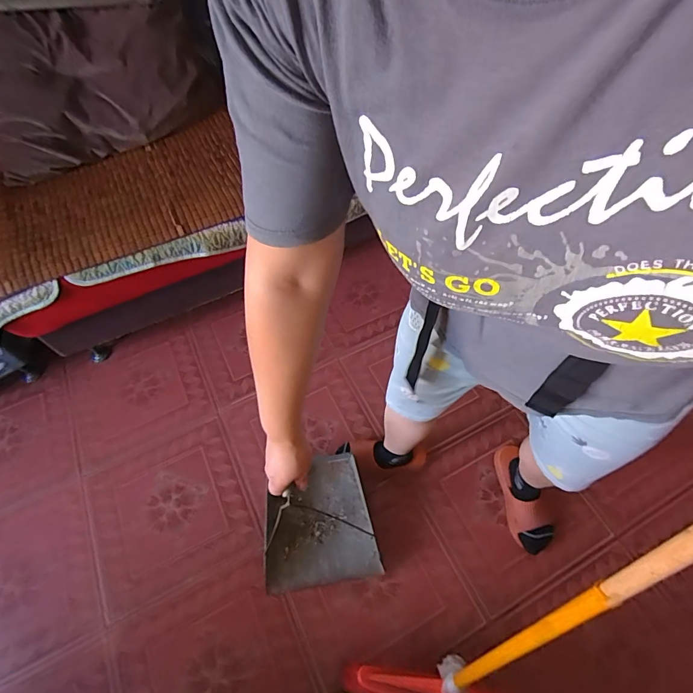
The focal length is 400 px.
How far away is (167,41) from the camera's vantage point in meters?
1.110

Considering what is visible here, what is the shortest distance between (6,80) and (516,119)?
135.6 cm

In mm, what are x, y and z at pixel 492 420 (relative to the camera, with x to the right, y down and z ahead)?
(422, 214, 1161)

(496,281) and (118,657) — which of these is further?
(118,657)

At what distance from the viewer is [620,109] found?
6.26 inches

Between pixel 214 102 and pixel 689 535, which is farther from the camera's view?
pixel 214 102

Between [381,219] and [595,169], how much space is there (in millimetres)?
128

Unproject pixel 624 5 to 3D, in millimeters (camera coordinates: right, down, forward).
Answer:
(98, -120, 141)

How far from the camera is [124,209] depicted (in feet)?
3.519

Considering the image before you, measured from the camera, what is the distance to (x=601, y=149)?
0.562ft

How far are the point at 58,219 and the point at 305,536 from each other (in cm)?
103.3

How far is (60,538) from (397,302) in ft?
3.775

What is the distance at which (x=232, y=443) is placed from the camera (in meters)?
1.110

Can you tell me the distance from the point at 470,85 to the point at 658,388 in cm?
34.7

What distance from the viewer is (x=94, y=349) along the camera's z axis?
1.234 meters

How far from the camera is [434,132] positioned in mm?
207

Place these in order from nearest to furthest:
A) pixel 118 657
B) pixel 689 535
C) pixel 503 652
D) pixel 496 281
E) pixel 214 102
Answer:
pixel 496 281 < pixel 689 535 < pixel 503 652 < pixel 118 657 < pixel 214 102

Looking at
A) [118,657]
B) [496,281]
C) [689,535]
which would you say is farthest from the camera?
[118,657]

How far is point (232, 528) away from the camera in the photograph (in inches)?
40.16

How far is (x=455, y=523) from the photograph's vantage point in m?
1.012

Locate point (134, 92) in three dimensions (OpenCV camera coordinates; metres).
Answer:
(-0.578, -0.693, 1.093)

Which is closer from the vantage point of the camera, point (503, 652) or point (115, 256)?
point (503, 652)

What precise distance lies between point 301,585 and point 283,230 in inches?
36.76
